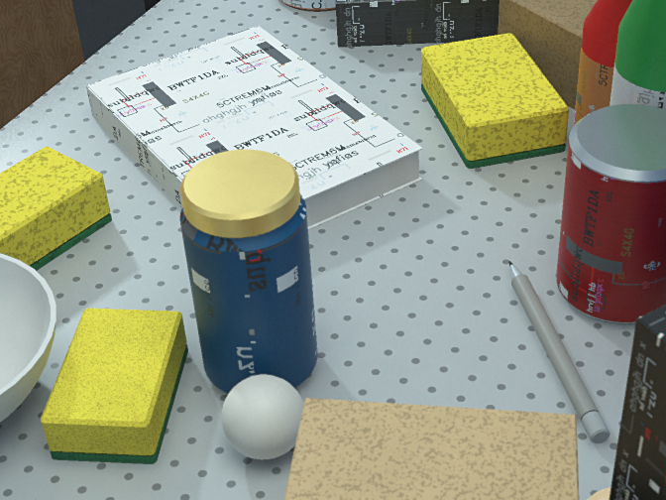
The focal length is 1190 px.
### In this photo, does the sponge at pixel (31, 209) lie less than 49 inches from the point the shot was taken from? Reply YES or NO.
YES

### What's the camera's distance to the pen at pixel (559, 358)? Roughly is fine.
about 26 inches

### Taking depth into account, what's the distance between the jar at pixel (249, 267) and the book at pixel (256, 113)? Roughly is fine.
about 11 inches

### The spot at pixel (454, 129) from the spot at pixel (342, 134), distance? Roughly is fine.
about 3 inches

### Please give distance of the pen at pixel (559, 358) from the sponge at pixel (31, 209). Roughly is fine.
about 13 inches

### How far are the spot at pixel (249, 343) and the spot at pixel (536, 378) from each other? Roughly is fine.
about 6 inches

